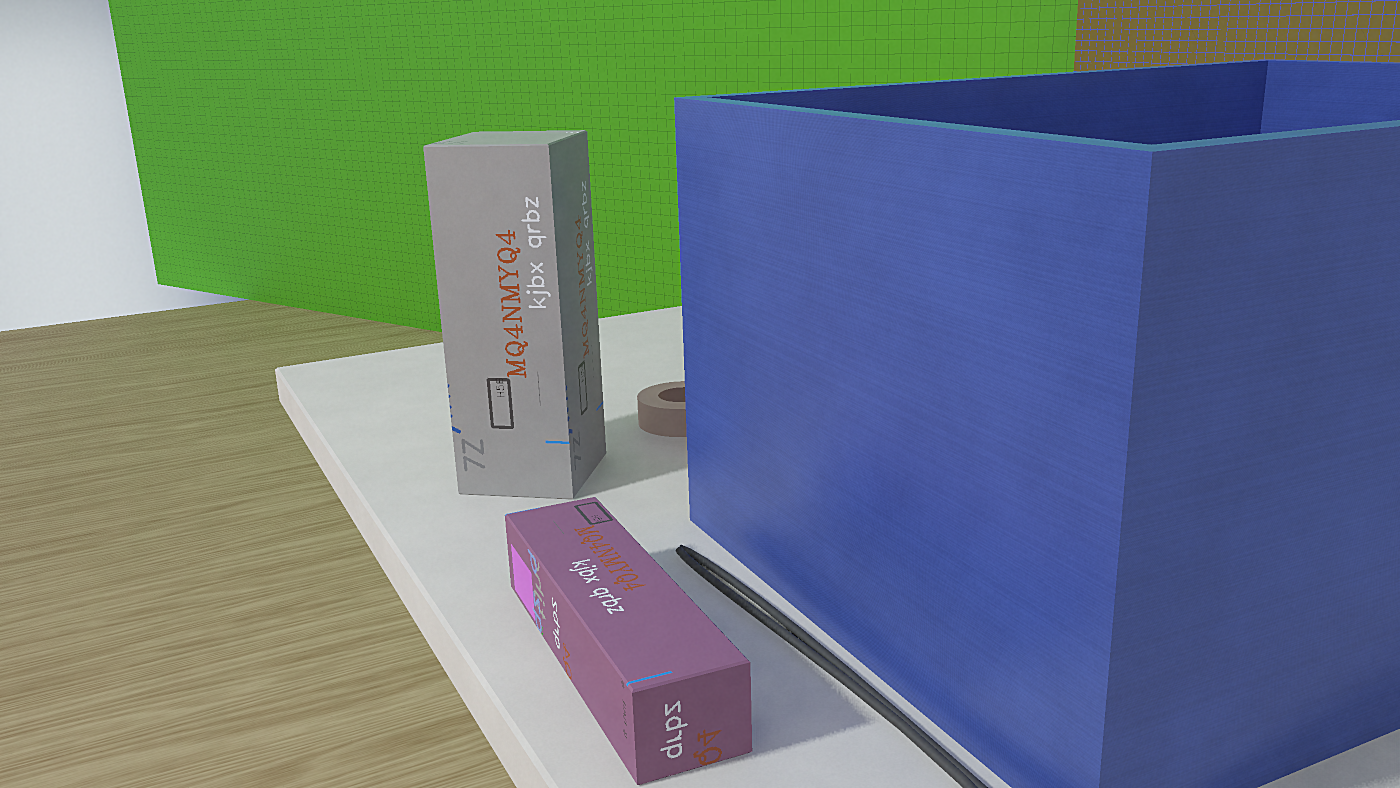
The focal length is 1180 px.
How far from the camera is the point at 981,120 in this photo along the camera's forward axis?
2.080ft

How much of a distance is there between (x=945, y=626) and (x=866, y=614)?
55 millimetres

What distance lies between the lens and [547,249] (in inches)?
24.50

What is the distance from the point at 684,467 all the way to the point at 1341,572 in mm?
385

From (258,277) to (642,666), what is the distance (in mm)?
4592

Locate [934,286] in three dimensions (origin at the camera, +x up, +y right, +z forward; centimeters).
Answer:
(3.7, 8.0, 40.3)

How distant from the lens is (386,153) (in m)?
4.041

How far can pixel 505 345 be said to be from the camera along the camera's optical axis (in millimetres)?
644

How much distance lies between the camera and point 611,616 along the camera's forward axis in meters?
0.455

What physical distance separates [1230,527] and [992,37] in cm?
261.4

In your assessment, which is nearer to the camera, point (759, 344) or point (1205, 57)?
point (759, 344)

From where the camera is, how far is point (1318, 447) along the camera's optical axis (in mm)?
370

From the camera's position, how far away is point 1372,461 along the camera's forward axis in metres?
0.385

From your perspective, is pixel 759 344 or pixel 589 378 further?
pixel 589 378

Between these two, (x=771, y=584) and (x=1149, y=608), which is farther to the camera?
(x=771, y=584)

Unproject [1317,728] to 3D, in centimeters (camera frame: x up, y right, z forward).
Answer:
(-11.6, 21.4, 41.1)

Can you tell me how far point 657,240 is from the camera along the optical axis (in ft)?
11.436
